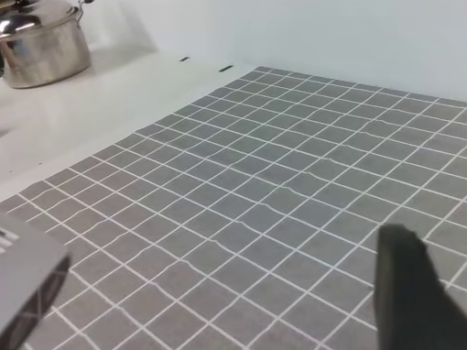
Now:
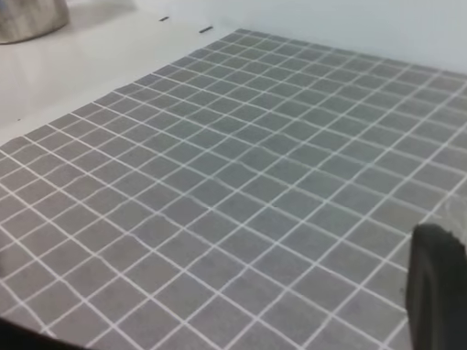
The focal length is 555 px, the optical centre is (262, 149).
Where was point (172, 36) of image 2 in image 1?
[192, 75]
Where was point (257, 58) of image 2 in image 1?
[279, 95]
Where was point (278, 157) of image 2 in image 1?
[305, 197]
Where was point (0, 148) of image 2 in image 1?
[21, 193]
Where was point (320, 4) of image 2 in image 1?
[342, 39]
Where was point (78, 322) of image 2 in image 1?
out of view
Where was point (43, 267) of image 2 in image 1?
[63, 319]
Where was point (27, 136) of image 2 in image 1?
[47, 180]
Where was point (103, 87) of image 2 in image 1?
[124, 129]
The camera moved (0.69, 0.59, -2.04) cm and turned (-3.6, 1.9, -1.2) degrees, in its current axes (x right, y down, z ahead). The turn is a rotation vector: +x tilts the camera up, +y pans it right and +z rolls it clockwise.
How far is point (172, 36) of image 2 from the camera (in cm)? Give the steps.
In image 1: (192, 75)
Lens distortion: small
Without the rotation = (192, 75) rotated by (3.6, -1.9, 1.2) degrees = (174, 37)
Parallax in x = 174 - 172 = 2 px, too small to triangulate
Estimated depth ≈ 109.2 cm
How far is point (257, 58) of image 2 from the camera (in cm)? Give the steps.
In image 1: (279, 95)
Lens distortion: small
Without the rotation = (279, 95) rotated by (3.6, -1.9, 1.2) degrees = (262, 60)
Parallax in x = 262 - 257 = 5 px, too small to triangulate
Estimated depth ≈ 93.2 cm
